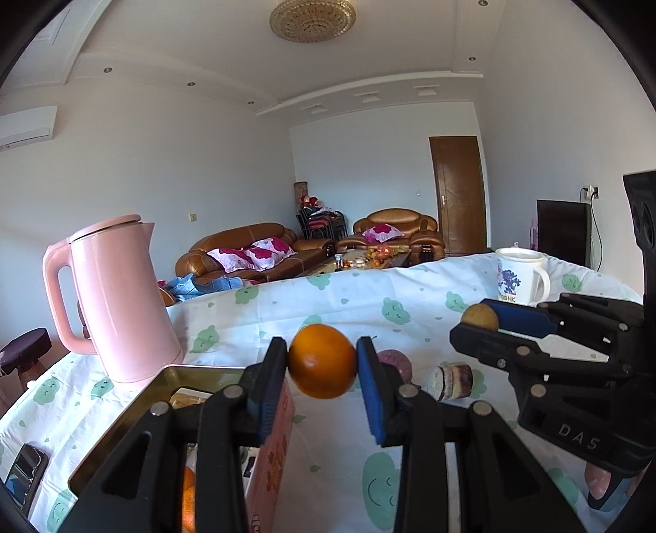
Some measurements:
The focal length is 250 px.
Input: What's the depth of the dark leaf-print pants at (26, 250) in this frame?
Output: not found
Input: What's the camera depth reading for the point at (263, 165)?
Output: about 147.9 inches
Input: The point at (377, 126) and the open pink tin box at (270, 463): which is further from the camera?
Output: the point at (377, 126)
